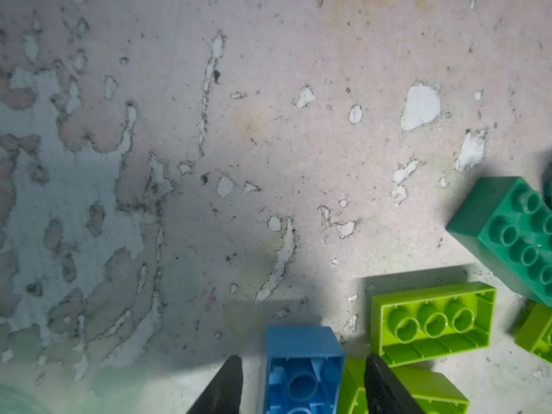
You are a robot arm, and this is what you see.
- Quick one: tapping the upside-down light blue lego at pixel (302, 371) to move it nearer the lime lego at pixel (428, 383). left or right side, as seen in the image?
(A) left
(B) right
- A
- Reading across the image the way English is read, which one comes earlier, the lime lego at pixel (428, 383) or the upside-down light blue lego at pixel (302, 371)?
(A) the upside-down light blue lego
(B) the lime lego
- A
